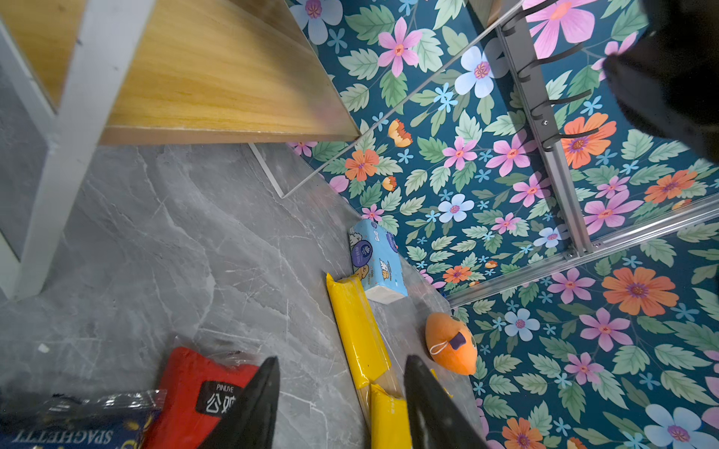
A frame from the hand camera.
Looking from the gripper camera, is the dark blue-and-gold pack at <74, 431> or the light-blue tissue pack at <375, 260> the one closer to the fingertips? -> dark blue-and-gold pack
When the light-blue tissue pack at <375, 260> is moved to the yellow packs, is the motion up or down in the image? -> down
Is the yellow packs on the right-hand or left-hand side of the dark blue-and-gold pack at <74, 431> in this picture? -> right
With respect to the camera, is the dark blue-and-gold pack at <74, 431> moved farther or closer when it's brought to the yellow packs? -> farther
